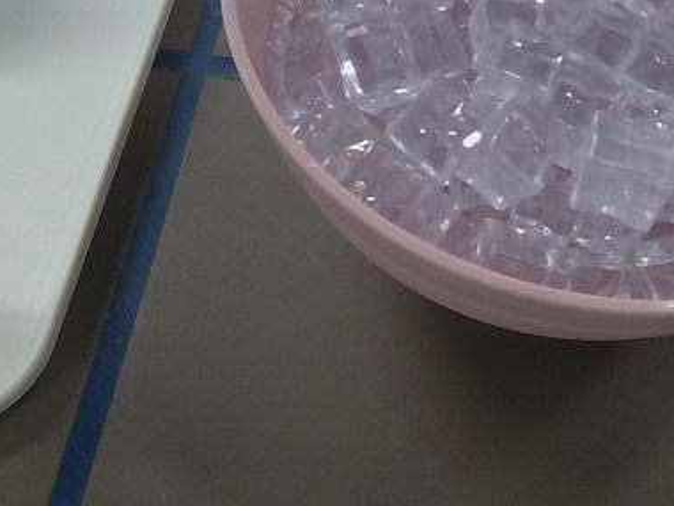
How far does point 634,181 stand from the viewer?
22.5 cm

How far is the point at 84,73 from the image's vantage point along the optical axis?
0.319m

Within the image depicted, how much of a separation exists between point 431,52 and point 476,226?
58 millimetres

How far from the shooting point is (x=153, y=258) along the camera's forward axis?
0.286 metres

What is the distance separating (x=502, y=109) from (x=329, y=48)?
0.054 m

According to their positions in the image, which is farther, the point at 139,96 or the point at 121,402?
the point at 139,96

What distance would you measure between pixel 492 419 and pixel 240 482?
80mm

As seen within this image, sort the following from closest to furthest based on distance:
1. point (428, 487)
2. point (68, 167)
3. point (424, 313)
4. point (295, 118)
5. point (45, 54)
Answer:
point (295, 118) → point (428, 487) → point (424, 313) → point (68, 167) → point (45, 54)

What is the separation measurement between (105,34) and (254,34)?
0.126 meters

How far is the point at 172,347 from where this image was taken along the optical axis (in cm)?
27.3

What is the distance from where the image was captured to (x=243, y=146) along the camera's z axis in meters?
0.305

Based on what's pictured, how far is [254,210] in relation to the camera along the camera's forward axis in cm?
29.3

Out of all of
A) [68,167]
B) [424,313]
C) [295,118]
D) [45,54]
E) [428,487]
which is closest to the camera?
[295,118]

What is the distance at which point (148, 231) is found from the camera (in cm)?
29.0

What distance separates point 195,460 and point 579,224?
13.5cm

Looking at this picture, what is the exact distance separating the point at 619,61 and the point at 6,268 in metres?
0.212

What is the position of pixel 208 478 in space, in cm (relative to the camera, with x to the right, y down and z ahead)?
(-3.9, 6.9, 25.5)

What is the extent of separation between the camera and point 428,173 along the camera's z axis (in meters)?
0.234

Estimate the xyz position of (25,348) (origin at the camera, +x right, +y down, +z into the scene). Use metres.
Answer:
(-0.101, 0.031, 0.272)

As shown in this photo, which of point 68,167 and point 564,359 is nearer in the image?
point 564,359

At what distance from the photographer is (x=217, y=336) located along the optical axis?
27.4cm

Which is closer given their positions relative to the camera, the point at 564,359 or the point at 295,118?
the point at 295,118

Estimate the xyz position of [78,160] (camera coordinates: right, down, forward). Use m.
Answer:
(-0.094, -0.034, 0.302)
